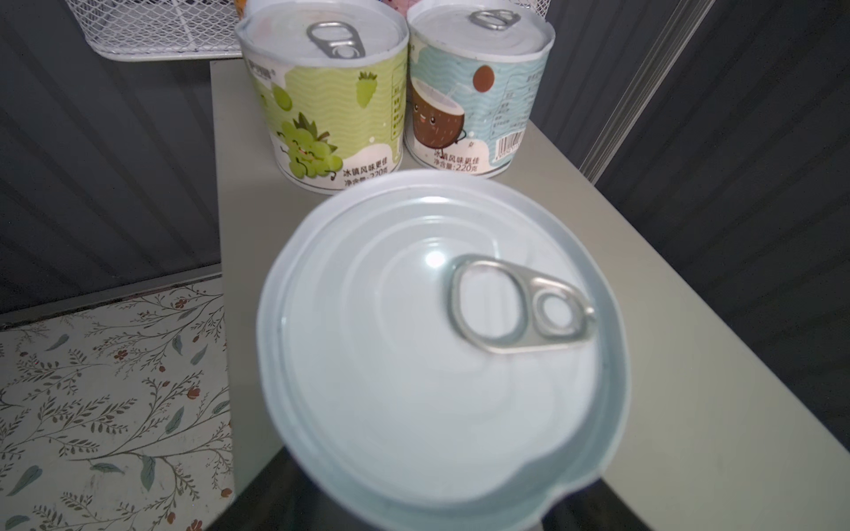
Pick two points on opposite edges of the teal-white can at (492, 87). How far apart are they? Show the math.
Actual span ≈ 6.6 cm
Endpoints: (410, 86), (537, 89)
Span in the image = √((537 - 410)² + (89 - 86)²) = 127 px
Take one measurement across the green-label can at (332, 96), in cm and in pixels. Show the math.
Actual span ≈ 6.6 cm
Endpoints: (258, 96), (405, 96)
Span in the image = 405 - 258 = 147 px
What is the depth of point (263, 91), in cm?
13.0
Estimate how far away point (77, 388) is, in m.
0.405
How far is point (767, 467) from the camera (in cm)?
10.9
